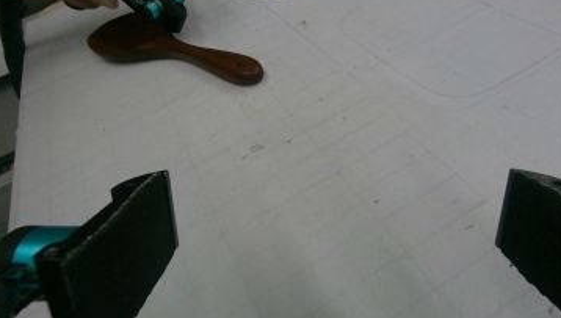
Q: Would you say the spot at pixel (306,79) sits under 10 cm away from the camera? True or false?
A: False
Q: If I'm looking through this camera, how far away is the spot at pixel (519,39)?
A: 22.3 cm, roughly.
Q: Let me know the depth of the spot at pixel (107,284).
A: 6.6 cm, roughly.
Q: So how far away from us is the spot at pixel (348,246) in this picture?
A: Maybe 16.0 cm.
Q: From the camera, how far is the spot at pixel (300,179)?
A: 19.3 cm or so.
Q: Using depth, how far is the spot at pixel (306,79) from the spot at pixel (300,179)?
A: It's about 9.1 cm.
